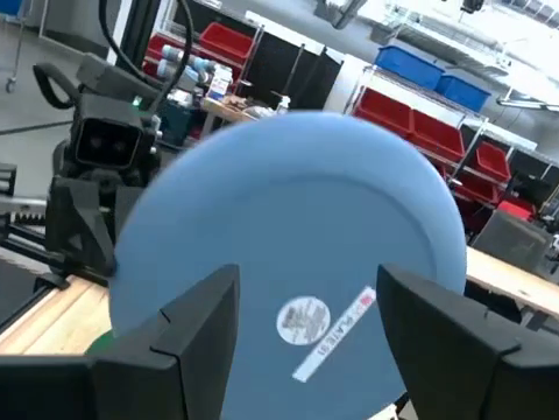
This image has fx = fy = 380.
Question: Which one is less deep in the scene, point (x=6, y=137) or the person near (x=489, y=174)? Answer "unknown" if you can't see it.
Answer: unknown

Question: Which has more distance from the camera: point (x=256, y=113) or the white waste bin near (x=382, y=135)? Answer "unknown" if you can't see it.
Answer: unknown

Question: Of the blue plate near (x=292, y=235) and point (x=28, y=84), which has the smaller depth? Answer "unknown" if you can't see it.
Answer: The blue plate near (x=292, y=235)

